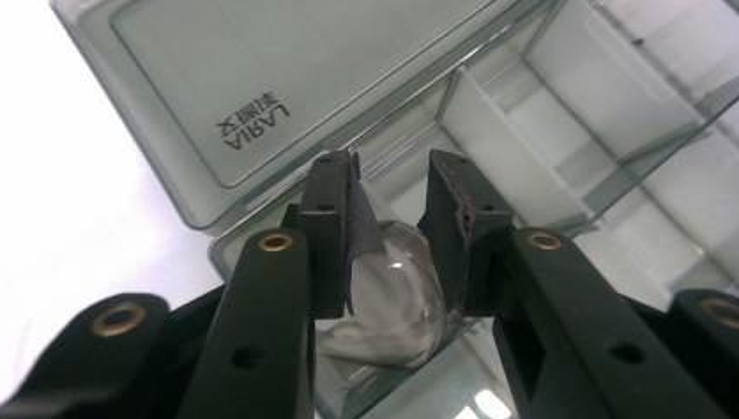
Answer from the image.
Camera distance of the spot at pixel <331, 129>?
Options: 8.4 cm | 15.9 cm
15.9 cm
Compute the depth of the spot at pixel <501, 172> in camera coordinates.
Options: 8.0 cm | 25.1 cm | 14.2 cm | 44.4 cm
14.2 cm
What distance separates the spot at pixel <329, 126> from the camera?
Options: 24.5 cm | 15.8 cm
15.8 cm
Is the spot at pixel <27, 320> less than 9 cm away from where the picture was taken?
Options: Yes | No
No
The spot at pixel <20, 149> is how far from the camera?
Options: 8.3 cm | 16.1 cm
16.1 cm
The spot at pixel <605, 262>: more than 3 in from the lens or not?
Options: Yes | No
Yes
